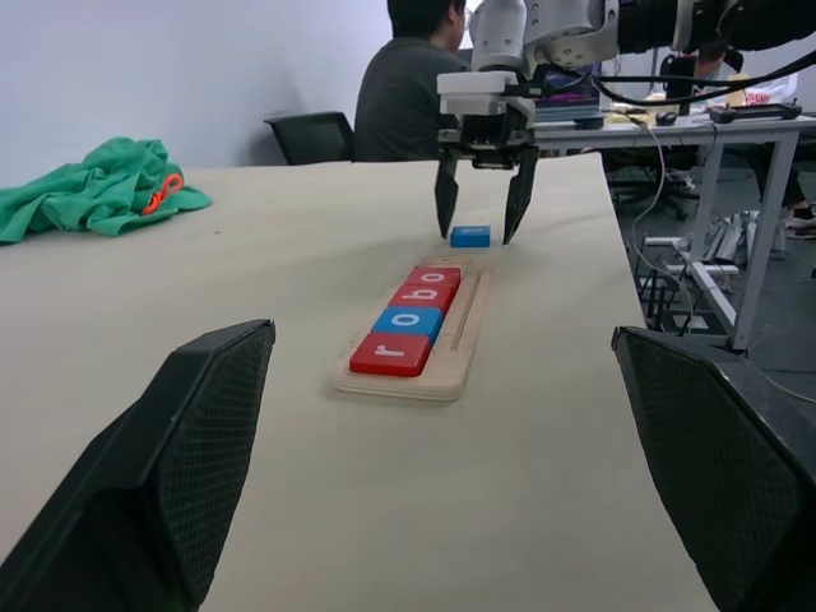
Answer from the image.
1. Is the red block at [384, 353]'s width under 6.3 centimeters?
Yes
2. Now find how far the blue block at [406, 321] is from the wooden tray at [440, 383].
Approximately 5.4 centimeters
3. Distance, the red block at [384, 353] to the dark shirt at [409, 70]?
Approximately 93.0 centimeters
